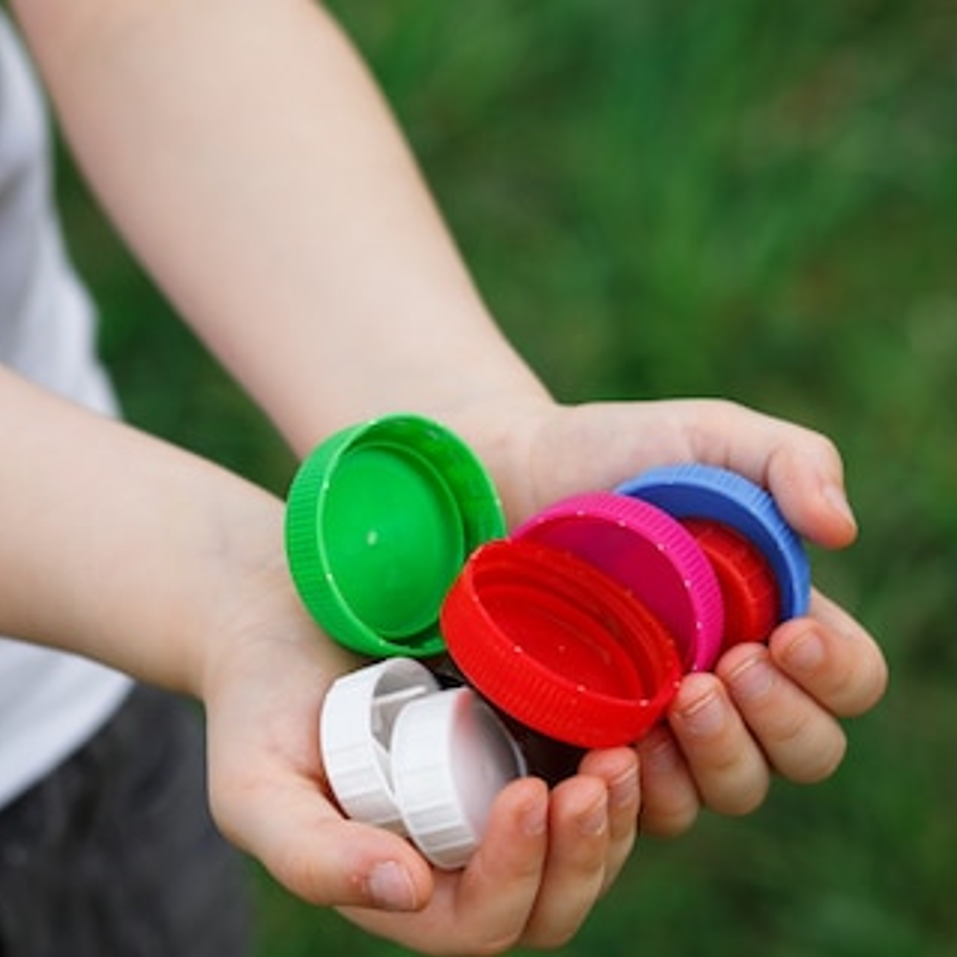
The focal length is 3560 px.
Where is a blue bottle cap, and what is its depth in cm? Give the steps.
Position in the image: (734, 515)
Endpoints: (656, 468), (808, 575)
Apparent size = √((808 - 656)² + (575 - 468)²) = 186 px
Physical size ≈ 3.0 cm
Depth = focal length · physical size / apparent size = 3560 · 3.0 / 186 = 57.4 cm
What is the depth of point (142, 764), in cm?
69.6
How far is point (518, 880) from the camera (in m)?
0.52
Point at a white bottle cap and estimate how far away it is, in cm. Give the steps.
Position in the image: (450, 773)
Endpoints: (444, 868), (459, 689)
Apparent size = √((459 - 444)² + (868 - 689)²) = 180 px
Physical size ≈ 2.7 cm
Depth = focal length · physical size / apparent size = 3560 · 2.7 / 180 = 53.4 cm
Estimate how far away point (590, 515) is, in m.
0.56
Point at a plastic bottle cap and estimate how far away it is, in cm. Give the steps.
Position in the image: (560, 644)
Endpoints: (459, 578), (662, 713)
Apparent size = √((662 - 459)² + (713 - 578)²) = 244 px
Physical size ≈ 3.9 cm
Depth = focal length · physical size / apparent size = 3560 · 3.9 / 244 = 56.9 cm
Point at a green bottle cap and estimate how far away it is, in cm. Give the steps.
Position in the image: (387, 530)
Endpoints: (351, 647), (423, 417)
Apparent size = √((423 - 351)² + (647 - 417)²) = 241 px
Physical size ≈ 3.9 cm
Depth = focal length · physical size / apparent size = 3560 · 3.9 / 241 = 57.6 cm
